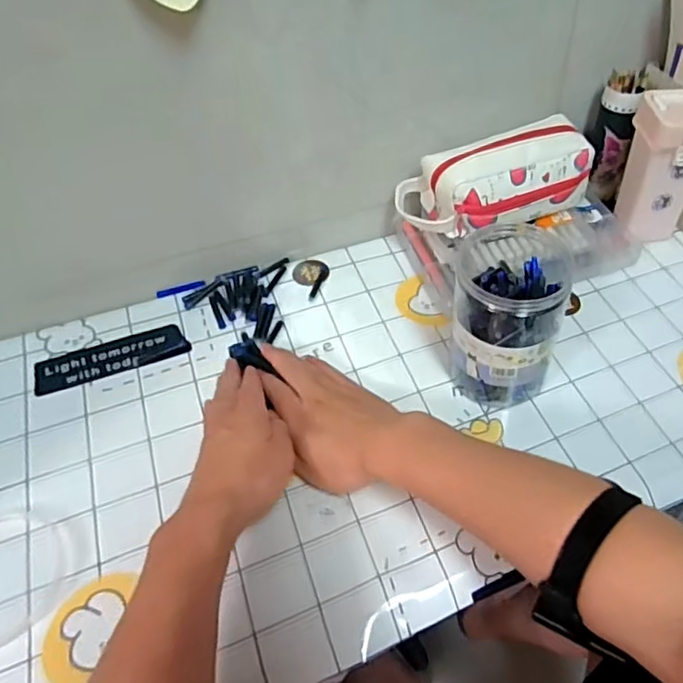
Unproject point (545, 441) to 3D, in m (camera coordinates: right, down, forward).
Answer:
(0.199, 0.095, 0.540)

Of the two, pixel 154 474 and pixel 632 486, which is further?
pixel 154 474

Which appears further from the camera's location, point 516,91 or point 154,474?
point 516,91

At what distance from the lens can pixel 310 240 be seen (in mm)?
719

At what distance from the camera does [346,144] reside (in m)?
0.612

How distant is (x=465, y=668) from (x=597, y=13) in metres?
1.186

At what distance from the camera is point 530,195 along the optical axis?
0.602 meters

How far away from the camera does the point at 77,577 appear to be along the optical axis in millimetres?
509

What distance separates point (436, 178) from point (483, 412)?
249mm

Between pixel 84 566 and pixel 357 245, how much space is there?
0.418m

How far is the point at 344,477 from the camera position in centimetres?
47.7

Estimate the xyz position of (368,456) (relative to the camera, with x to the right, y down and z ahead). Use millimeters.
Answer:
(26, 87, 459)

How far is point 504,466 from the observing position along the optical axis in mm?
395

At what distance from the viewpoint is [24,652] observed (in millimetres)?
480

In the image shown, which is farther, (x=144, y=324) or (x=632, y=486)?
(x=144, y=324)

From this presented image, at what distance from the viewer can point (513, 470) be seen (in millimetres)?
390

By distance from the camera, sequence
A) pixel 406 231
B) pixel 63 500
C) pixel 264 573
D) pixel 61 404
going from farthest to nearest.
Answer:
pixel 406 231 > pixel 61 404 > pixel 63 500 > pixel 264 573

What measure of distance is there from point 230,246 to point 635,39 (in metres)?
0.530

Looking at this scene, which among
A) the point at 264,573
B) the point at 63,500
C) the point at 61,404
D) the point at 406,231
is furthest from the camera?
the point at 406,231

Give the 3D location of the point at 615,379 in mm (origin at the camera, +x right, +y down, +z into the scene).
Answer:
(285, 39, 564)

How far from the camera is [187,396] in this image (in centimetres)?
60.6

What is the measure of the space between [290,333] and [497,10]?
0.389 metres

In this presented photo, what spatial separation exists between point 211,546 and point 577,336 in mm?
414
